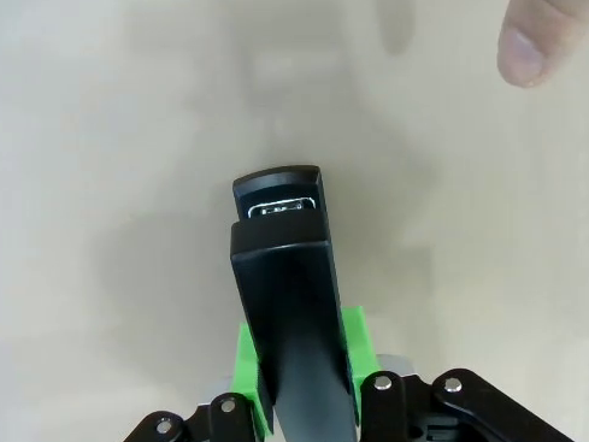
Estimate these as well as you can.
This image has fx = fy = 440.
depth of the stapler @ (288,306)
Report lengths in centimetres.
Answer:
11.8 centimetres
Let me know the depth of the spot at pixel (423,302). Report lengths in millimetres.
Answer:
185 millimetres
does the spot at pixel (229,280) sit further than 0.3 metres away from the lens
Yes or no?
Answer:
no
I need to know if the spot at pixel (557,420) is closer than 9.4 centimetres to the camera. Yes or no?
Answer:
no
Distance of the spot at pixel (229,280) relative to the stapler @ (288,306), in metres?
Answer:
0.061 metres
